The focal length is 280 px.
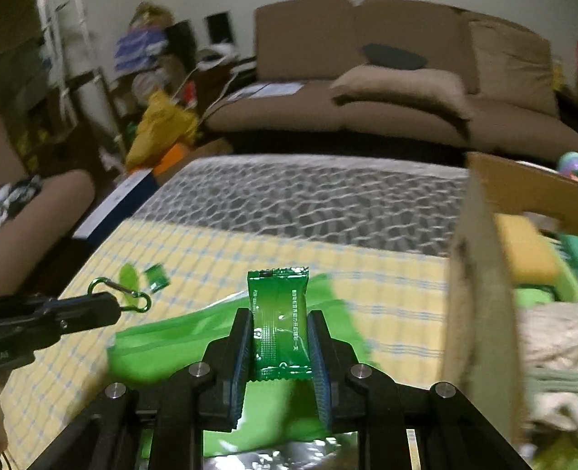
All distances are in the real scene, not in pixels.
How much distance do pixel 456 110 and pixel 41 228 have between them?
1395mm

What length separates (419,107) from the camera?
33.09 inches

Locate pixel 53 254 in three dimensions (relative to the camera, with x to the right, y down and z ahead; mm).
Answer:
(-762, 58, 673)

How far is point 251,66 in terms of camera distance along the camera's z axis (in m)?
1.46

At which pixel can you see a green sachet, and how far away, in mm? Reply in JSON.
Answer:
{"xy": [279, 324], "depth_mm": 123}

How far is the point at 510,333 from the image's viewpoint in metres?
0.11

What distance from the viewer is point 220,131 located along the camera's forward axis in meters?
1.15

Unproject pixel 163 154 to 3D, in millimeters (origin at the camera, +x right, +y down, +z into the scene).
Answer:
(-533, -348, 1077)

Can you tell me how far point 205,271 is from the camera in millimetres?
380

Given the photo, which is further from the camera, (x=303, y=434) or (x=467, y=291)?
(x=467, y=291)

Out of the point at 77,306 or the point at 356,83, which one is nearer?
the point at 77,306

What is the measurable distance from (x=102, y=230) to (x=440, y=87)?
48.63 inches

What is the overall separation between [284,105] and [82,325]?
1.06 metres

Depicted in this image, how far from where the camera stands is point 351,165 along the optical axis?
0.56 metres

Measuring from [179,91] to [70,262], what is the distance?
1.09 meters

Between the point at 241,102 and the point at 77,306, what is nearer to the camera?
the point at 77,306

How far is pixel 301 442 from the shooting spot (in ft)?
0.65

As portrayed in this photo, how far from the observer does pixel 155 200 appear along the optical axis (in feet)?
1.83
